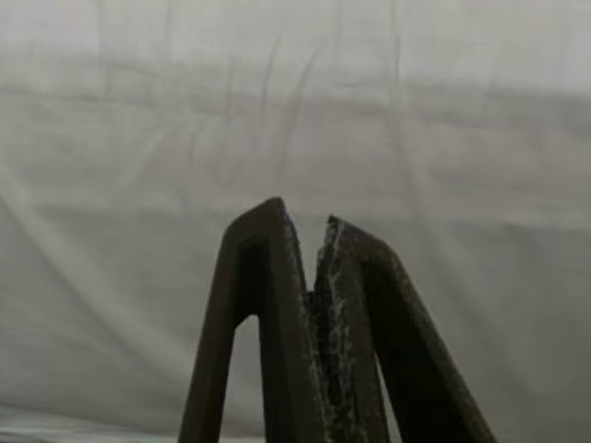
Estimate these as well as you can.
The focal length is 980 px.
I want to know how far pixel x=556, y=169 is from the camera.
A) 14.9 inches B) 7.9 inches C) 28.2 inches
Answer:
A
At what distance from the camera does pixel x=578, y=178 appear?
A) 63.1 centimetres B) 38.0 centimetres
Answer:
B
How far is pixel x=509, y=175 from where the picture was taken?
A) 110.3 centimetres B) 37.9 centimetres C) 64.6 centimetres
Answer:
B
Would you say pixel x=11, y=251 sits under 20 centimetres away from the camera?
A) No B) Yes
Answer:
A
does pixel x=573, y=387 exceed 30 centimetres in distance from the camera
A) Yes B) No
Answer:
A
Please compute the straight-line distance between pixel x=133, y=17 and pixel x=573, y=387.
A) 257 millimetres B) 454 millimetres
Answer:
A
